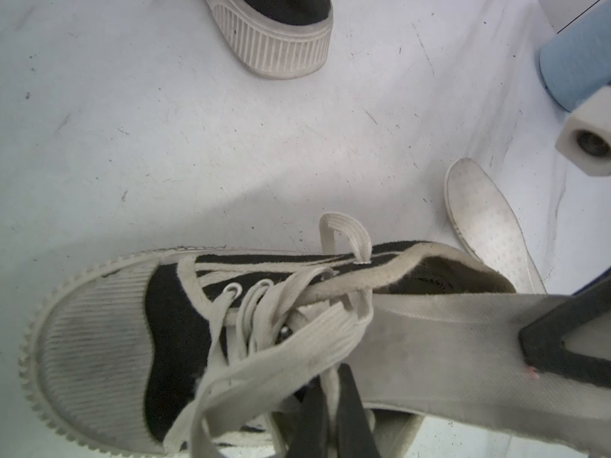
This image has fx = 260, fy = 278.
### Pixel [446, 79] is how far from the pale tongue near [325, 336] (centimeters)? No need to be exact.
28 centimeters

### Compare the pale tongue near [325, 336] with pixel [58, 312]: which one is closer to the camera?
the pale tongue near [325, 336]

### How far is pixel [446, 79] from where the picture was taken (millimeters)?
253 millimeters

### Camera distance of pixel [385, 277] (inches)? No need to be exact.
4 inches

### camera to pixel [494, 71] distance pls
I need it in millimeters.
280 millimeters

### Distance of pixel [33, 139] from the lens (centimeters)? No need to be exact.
15 centimeters

